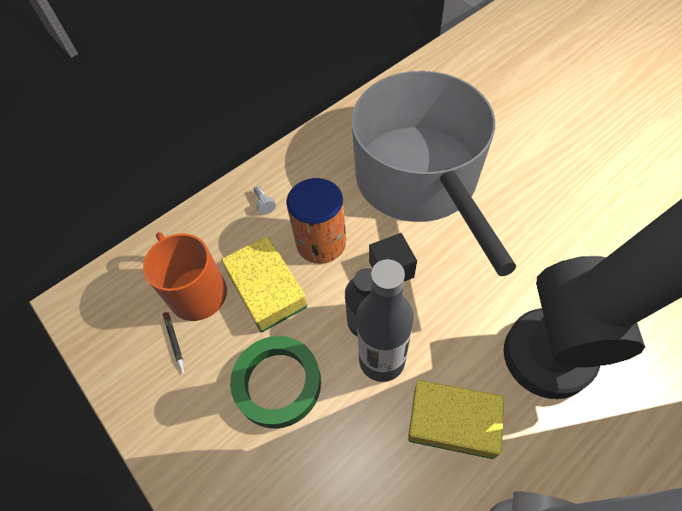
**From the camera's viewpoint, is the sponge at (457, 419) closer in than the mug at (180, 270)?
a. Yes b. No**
a

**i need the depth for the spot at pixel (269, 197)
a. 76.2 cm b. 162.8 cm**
a

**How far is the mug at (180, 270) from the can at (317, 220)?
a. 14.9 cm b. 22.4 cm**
b

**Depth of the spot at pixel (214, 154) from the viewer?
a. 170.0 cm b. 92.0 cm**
a

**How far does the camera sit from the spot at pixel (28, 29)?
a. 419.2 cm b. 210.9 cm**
b

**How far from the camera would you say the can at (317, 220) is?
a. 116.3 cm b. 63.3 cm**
b

